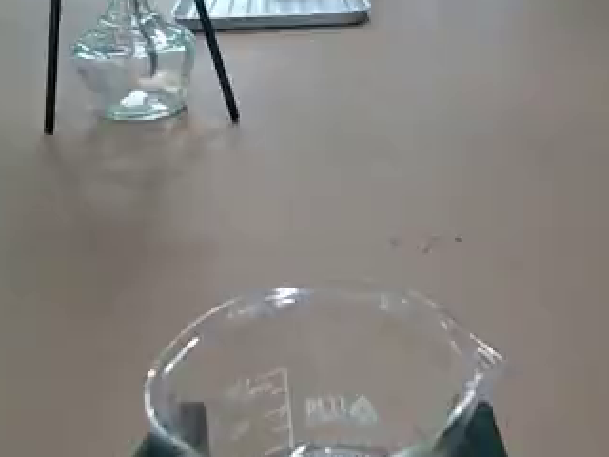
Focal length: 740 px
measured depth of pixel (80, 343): 27.0 centimeters
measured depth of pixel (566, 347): 24.8 centimeters
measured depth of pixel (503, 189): 36.1 centimeters
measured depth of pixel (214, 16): 71.9 centimeters
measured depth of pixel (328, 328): 18.0 centimeters
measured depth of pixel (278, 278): 29.9 centimeters
